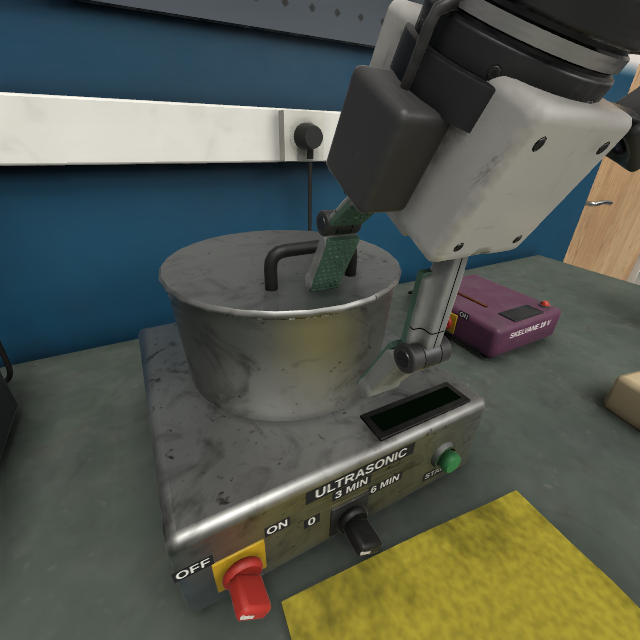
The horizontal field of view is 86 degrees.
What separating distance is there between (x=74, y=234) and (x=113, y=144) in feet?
0.450

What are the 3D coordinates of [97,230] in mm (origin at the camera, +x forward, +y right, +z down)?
(473, -310, -125)

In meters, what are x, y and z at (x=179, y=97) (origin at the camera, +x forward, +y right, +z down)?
(0.452, -0.187, -0.296)

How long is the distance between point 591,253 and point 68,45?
1666mm

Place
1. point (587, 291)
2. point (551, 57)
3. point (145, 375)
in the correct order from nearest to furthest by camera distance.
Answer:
point (551, 57) < point (145, 375) < point (587, 291)

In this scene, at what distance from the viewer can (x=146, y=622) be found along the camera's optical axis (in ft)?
0.775

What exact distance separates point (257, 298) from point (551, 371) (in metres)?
0.476

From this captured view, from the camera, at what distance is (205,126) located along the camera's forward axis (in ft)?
1.476

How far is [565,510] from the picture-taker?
0.315m

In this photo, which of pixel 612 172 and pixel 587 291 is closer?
pixel 587 291

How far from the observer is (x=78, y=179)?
440 millimetres

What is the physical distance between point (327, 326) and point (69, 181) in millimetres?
422

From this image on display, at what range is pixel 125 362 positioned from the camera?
497mm

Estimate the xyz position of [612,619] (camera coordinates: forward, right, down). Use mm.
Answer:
(243, 209, 214)

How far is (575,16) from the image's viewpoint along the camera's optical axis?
8.0 cm

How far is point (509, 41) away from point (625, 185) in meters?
1.625

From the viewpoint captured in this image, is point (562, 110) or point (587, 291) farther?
point (587, 291)

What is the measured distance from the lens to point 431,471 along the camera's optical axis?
31.8 centimetres

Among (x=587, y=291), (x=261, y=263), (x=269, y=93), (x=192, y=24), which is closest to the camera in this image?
(x=261, y=263)

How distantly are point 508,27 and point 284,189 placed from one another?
520mm

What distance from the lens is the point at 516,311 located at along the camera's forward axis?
21.03 inches

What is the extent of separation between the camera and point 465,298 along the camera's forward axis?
1.893ft

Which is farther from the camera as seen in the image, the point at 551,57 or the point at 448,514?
the point at 448,514
